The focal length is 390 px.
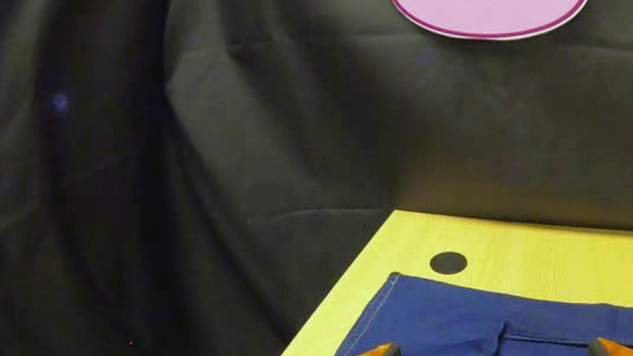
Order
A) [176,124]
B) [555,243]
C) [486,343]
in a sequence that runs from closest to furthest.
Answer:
1. [486,343]
2. [555,243]
3. [176,124]

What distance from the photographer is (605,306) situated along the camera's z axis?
1.052 feet

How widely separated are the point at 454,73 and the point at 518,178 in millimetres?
201

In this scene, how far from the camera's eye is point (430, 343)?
0.363 meters

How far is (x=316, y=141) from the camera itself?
0.655 meters

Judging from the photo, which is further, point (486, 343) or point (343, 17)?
point (343, 17)

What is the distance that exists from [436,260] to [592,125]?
314 millimetres

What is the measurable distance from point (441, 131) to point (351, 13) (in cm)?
24.3

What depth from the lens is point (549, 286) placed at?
39.7 cm

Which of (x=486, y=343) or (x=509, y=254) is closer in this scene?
(x=486, y=343)

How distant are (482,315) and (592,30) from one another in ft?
1.386

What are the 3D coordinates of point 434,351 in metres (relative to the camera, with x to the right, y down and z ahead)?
(0.109, 0.209, 0.349)

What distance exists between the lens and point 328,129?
24.87 inches

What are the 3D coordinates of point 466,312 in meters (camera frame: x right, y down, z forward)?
(0.164, 0.182, 0.392)

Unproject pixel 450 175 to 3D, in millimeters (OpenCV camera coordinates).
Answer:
(206, -5, 559)

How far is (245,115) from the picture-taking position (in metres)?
0.690

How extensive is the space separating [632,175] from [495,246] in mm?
243

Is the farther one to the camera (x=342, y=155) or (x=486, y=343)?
(x=342, y=155)

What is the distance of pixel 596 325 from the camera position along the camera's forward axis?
0.300 meters

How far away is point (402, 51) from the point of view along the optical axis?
49.7cm

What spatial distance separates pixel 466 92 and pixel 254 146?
401 mm

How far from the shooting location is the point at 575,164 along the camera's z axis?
435 millimetres

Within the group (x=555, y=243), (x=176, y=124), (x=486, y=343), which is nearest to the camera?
(x=486, y=343)
